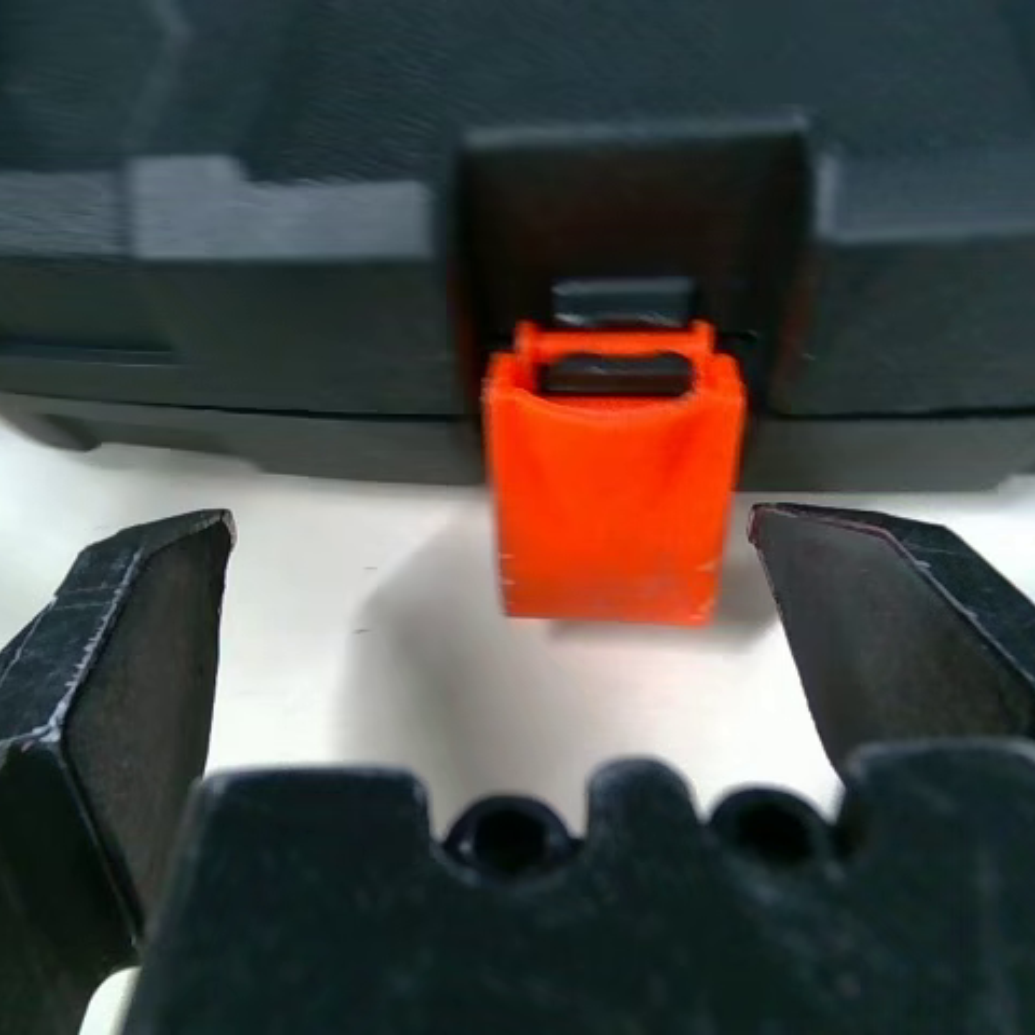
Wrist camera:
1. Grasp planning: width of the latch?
29 mm
